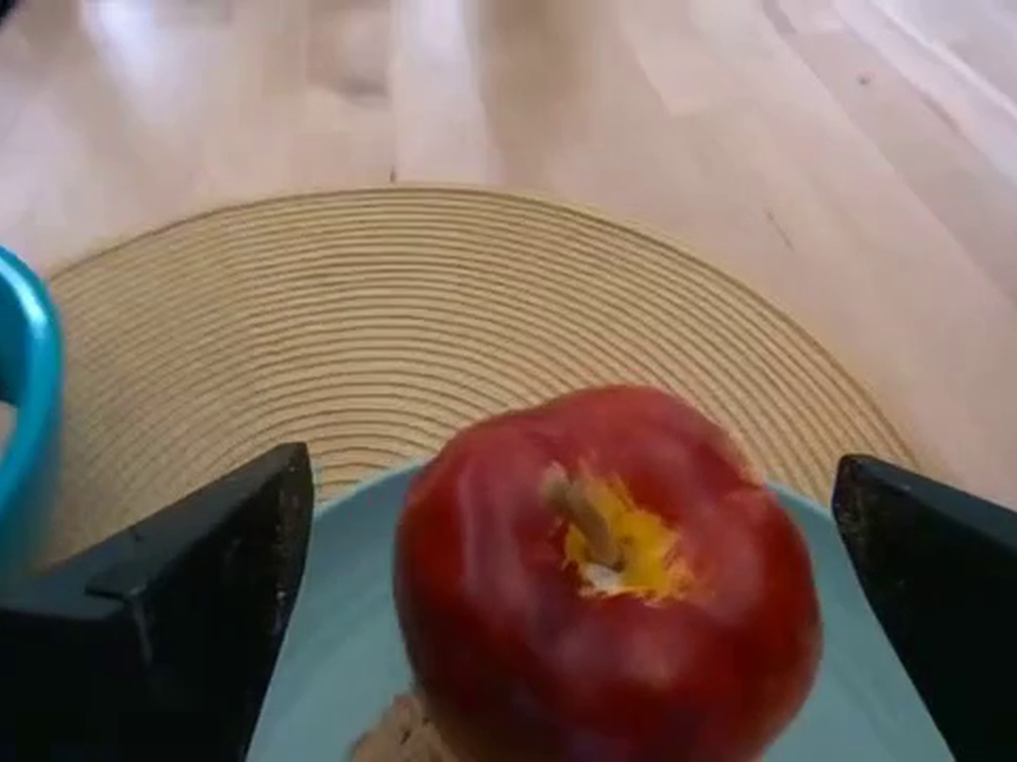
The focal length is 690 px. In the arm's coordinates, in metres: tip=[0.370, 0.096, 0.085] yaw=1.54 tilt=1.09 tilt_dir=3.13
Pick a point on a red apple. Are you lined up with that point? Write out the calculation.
Red apple: pixel (607, 568)
Going straight down, the gripper lands at: (585, 494)
Gap right in the image ≈ 0.002 m
Gap up in the image ≈ -0.014 m
Image right, in the arm's axes = (cos(yaw), sin(yaw)) = (cos(1.54), sin(1.54)) = (0.031, 1.000)
Image up, in the arm's axes = (-sin(yaw), cos(yaw)) = (-1.000, 0.031)
Move = gap right · image right + gap up · image up = 0.002 · (0.031, 1.000) + (-0.014) · (-1.000, 0.031) = (0.014, 0.002) m
Target = tip + move = (0.370, 0.096) + (0.014, 0.002) = (0.384, 0.098) m
Distance to move = √(0.014² + 0.002²) = 0.014 m
Lined up (within 0.02 m)? 0.014 < 0.02, so yes
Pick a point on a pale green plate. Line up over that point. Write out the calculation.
Pale green plate: pixel (325, 659)
Going straight down, the gripper lands at: (585, 494)
Gap right in the image ≈ -0.056 m
Gap up in the image ≈ -0.004 m
Image right, in the arm's axes = (cos(yaw), sin(yaw)) = (cos(1.54), sin(1.54)) = (0.031, 1.000)
Image up, in the arm's axes = (-sin(yaw), cos(yaw)) = (-1.000, 0.031)
Move = gap right · image right + gap up · image up = -0.056 · (0.031, 1.000) + (-0.004) · (-1.000, 0.031) = (0.002, -0.056) m
Target = tip + move = (0.370, 0.096) + (0.002, -0.056) = (0.372, 0.040) m
Distance to move = √(0.002² + (-0.056)²) = 0.056 m
Lined up to begin with (within 0.02 m)? 0.056 ≥ 0.02, so no
